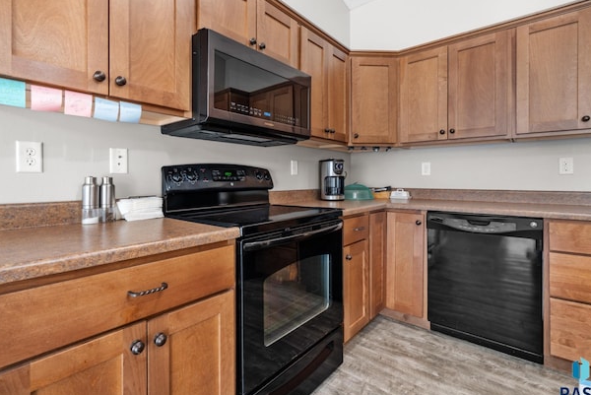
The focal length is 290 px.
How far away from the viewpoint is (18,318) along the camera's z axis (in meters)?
0.64

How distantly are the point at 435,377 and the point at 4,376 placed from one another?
6.06 feet

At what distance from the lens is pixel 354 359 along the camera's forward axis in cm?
181

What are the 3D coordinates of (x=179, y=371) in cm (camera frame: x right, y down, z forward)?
(-38, 57, 95)

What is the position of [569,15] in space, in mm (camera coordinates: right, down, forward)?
(1713, -1141, 1845)

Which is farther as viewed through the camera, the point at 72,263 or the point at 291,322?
the point at 291,322

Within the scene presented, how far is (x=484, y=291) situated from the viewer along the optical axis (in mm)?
1885

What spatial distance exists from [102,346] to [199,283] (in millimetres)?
304

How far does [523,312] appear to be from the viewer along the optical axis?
177cm

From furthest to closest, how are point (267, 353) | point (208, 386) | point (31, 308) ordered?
point (267, 353) → point (208, 386) → point (31, 308)

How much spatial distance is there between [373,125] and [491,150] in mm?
936

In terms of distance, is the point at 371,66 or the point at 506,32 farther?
the point at 371,66

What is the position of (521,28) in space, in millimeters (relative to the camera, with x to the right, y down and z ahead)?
(1520, -1142, 1981)

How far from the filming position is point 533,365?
1.76m

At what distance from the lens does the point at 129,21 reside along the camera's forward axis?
1082 millimetres

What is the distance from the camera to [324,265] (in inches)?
64.5

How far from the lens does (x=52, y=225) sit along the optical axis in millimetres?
1142

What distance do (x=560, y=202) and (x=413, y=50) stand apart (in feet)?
5.12

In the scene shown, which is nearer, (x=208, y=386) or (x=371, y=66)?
(x=208, y=386)

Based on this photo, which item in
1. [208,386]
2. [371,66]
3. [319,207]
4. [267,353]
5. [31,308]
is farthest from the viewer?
[371,66]

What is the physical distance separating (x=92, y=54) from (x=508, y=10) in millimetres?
2712

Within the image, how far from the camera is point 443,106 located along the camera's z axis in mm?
2291

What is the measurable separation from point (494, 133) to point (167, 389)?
240cm
